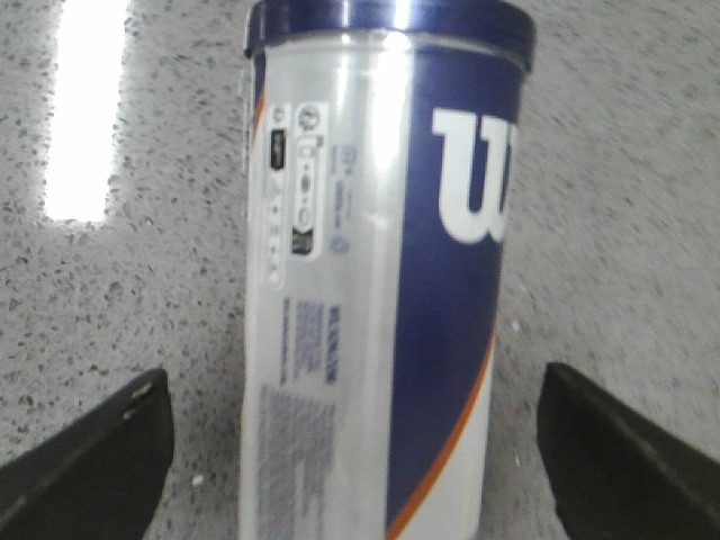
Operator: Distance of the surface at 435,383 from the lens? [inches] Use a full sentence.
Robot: The surface at 435,383 has a depth from the camera of 3.6 inches.
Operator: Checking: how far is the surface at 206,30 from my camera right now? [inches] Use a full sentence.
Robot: The range from the camera to the surface at 206,30 is 6.9 inches.
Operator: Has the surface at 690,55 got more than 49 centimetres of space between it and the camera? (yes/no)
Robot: no
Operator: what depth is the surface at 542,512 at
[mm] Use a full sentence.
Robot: The depth of the surface at 542,512 is 237 millimetres.
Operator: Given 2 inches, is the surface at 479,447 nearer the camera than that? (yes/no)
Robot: no
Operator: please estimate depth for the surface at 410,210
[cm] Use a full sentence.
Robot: Relative to the camera, the surface at 410,210 sits at a depth of 8.4 centimetres.
